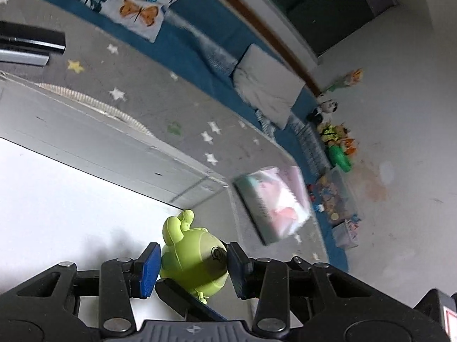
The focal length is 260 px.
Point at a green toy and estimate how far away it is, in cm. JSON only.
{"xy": [193, 257], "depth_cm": 15.0}
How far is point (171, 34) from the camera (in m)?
1.476
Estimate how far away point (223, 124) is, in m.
0.524
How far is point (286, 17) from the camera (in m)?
2.126
